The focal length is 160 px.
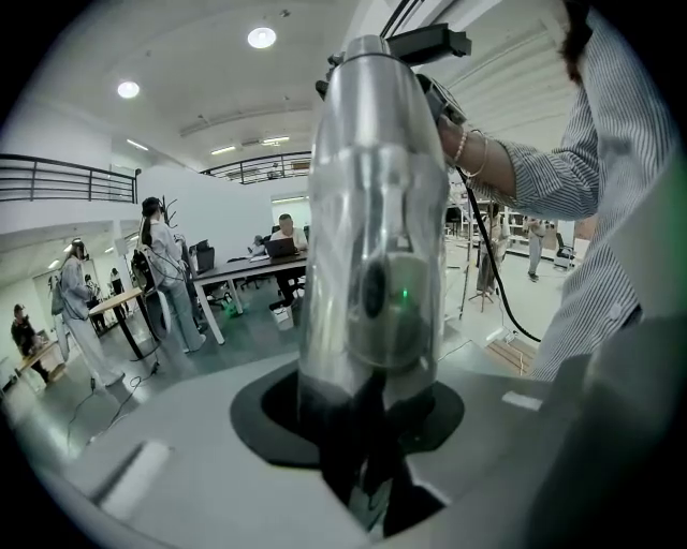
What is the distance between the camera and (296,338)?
4.965ft

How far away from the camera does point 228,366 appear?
44.22 inches

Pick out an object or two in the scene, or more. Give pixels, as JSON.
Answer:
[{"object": "wand", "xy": [371, 216]}]

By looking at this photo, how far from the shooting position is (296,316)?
1.897 meters
